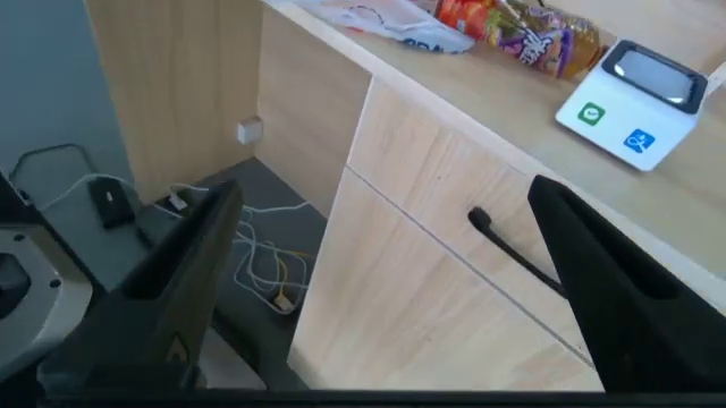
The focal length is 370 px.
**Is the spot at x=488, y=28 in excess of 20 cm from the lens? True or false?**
true

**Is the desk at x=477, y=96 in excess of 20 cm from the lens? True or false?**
true

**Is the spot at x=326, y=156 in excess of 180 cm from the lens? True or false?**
false

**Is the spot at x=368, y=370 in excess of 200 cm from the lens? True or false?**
false

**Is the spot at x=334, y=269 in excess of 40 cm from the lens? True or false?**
true

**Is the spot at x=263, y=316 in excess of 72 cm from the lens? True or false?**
true

